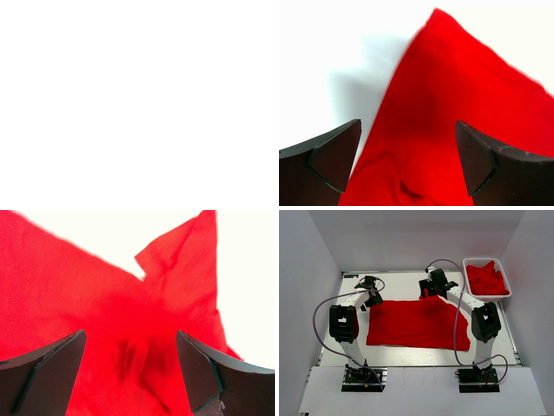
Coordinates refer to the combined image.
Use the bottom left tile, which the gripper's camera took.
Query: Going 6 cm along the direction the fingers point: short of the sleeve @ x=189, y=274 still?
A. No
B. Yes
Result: B. Yes
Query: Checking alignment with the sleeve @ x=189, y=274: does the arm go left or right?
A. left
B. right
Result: B. right
